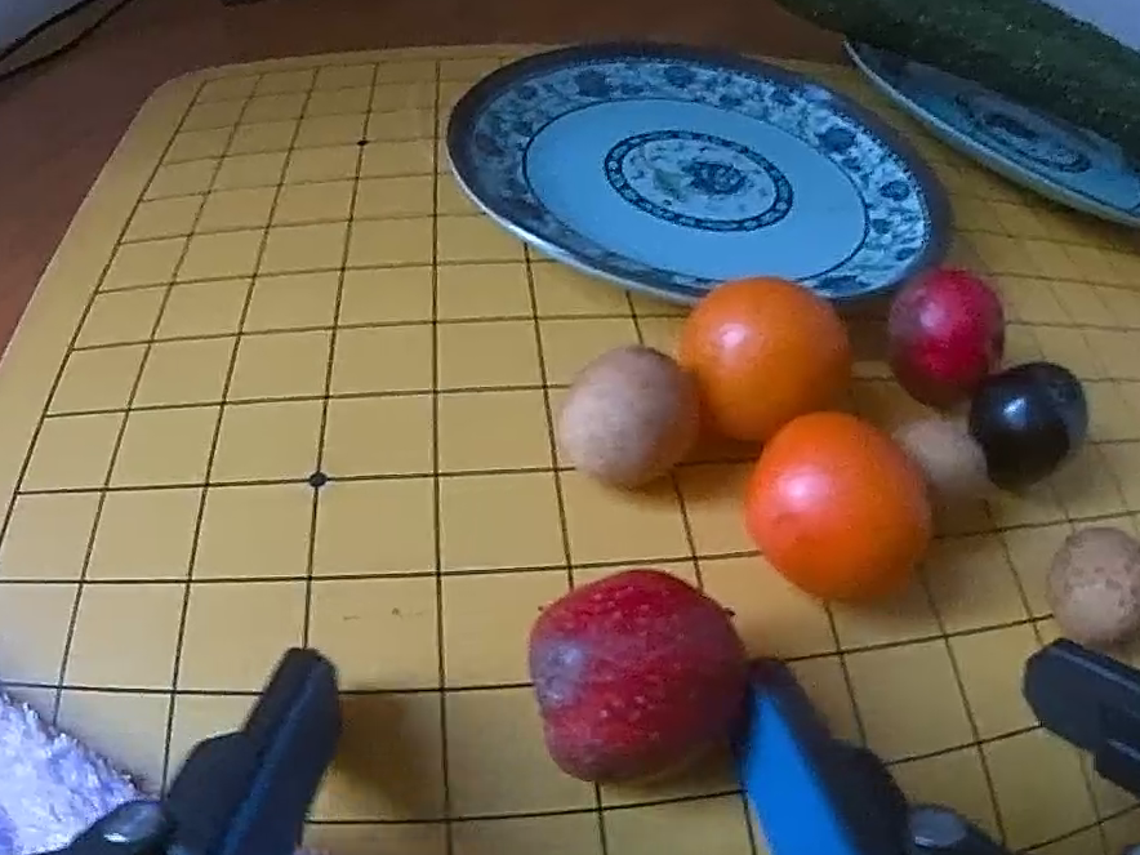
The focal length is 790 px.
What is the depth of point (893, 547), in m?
0.119
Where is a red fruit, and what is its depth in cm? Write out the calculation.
Position in the image: (637, 663)
Edges: (535, 698), (743, 651)
Apparent size = √((743 − 535)² + (698 − 651)²) = 213 px
Actual size ≈ 2.9 cm
Distance from the camera = focal length × actual size ÷ apparent size = 790 × 2.9 ÷ 213 = 10.8 cm
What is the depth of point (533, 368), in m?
0.174
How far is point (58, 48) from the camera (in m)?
0.321
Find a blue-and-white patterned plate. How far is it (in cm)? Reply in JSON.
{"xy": [673, 174], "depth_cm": 22.0}
